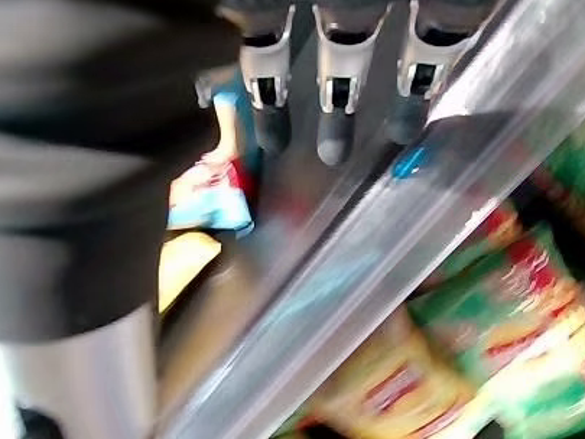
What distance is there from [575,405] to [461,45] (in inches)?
12.97

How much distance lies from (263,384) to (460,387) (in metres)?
0.25

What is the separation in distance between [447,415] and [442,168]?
294 millimetres

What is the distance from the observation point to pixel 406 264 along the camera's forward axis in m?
0.17

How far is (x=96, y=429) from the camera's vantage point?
68 mm

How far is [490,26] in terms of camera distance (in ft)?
0.53

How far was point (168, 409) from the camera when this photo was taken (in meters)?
0.23

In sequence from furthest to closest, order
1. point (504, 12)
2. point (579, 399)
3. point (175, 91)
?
point (579, 399), point (504, 12), point (175, 91)

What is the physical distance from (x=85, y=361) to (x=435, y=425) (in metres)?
0.39

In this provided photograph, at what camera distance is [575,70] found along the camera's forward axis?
14.9cm

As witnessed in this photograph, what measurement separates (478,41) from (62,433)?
0.540ft

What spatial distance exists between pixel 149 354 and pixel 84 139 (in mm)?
37

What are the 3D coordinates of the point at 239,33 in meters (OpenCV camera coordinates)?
(-0.007, -0.025, 0.063)

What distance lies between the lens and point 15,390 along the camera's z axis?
6.1 centimetres

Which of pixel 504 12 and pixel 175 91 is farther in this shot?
pixel 504 12

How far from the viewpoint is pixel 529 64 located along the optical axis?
0.15m

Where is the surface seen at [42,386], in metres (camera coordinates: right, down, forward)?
(-0.035, 0.023, 0.061)

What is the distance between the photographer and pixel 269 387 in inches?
7.63

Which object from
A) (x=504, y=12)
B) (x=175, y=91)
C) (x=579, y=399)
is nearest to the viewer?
(x=175, y=91)

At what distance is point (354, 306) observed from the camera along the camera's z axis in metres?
0.18

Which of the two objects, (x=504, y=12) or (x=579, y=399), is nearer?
(x=504, y=12)

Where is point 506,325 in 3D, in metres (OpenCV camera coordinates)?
(0.164, 0.082, 0.356)

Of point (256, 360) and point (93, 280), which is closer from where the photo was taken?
point (93, 280)
